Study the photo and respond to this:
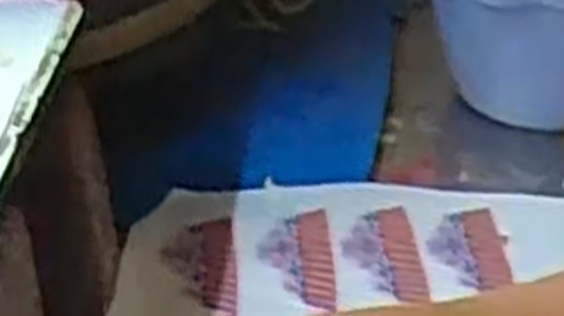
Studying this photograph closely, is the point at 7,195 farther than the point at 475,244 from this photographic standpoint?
No

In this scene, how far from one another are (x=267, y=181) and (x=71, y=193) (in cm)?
15.5

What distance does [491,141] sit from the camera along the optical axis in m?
0.668

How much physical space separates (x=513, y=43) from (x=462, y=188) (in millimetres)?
78

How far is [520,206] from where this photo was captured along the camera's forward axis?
60.8cm

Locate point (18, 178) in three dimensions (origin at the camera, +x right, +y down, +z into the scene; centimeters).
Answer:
(-9.3, 0.7, 44.8)

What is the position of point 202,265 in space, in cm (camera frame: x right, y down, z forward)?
(-3.7, 5.0, 58.8)

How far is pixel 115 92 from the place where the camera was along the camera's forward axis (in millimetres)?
614

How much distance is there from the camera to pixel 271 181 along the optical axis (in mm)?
636

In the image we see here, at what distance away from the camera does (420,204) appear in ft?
2.000

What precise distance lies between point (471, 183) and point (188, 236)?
0.144 metres

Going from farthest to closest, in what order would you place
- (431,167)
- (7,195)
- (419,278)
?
(431,167), (419,278), (7,195)

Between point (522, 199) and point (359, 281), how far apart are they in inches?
3.79

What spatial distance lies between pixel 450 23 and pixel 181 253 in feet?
0.566

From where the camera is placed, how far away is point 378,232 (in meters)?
0.595

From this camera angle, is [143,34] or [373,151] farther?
[373,151]

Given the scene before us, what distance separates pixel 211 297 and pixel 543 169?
0.184 meters

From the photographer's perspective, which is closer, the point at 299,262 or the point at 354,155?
the point at 299,262

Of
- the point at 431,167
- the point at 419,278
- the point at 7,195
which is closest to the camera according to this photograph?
the point at 7,195

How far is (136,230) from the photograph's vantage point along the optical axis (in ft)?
2.042

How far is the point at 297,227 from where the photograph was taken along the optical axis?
602 millimetres

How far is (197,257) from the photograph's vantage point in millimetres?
591

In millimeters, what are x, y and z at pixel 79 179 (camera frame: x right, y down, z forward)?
(-81, 9, 512)
